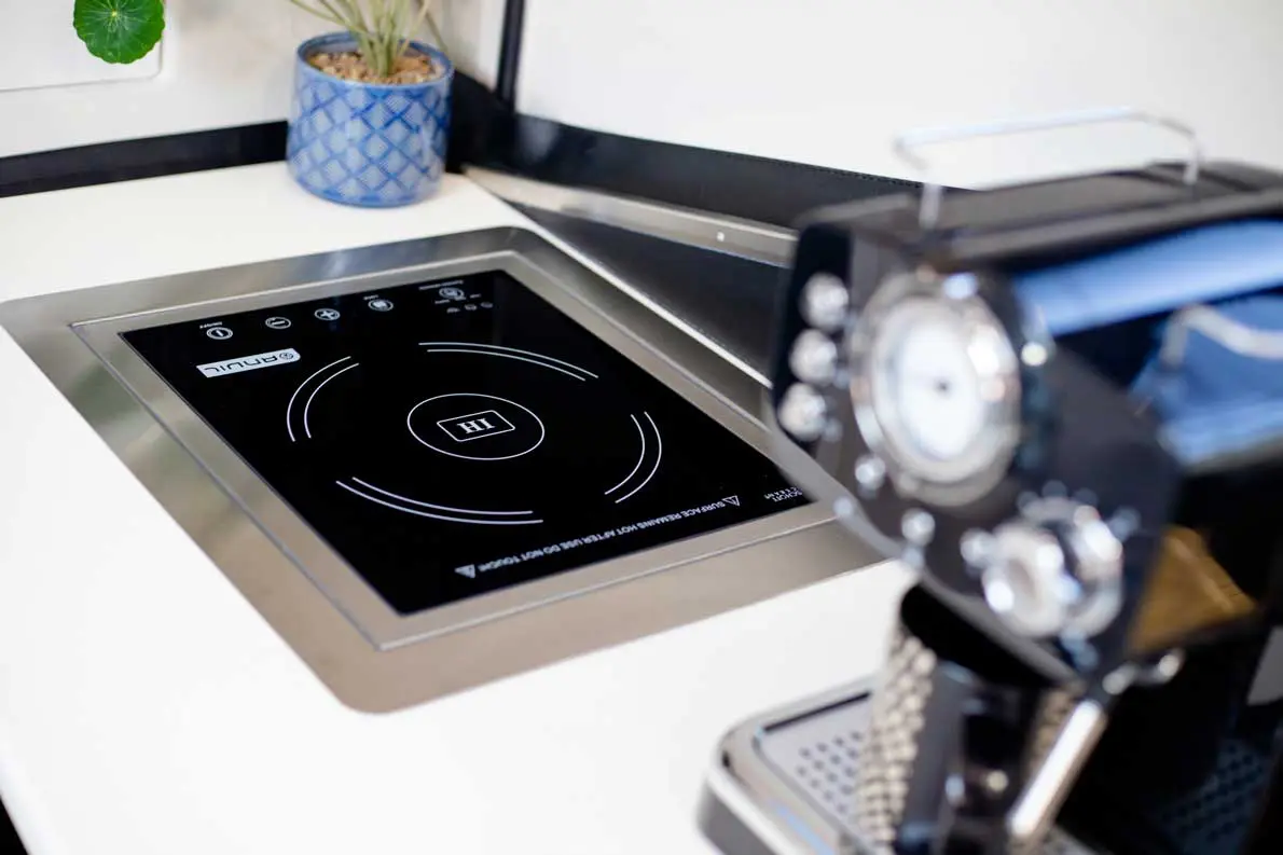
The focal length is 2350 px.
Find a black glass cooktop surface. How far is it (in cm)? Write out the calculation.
Pixel: (460, 436)
Edge pixels: (127, 338), (804, 502)
Size in pixels = sqrt((804 - 127)^2 + (502 - 338)^2) = 697 px
Real size ≈ 38.7 cm
Depth = focal length * real size / size in pixels = 2350 * 38.7 / 697 = 130.5 cm
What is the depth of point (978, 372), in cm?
86.0
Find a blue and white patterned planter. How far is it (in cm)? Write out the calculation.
Pixel: (367, 132)
Edge pixels: (290, 108), (444, 156)
Size in pixels = sqrt((444 - 290)^2 + (156 - 108)^2) = 161 px
Real size ≈ 10.4 cm
Depth = focal length * real size / size in pixels = 2350 * 10.4 / 161 = 151.8 cm
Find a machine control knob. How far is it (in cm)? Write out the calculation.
Pixel: (1054, 570)
Edge pixels: (980, 583), (1121, 560)
Size in pixels = sqrt((1121 - 980)^2 + (583 - 560)^2) = 143 px
Real size ≈ 5.2 cm
Depth = focal length * real size / size in pixels = 2350 * 5.2 / 143 = 85.5 cm
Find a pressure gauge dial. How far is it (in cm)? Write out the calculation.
Pixel: (936, 389)
Edge pixels: (907, 276), (966, 499)
Size in pixels = sqrt((966 - 907)^2 + (499 - 276)^2) = 231 px
Real size ≈ 8.6 cm
Depth = focal length * real size / size in pixels = 2350 * 8.6 / 231 = 87.5 cm
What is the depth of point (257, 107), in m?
1.579
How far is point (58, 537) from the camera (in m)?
1.179
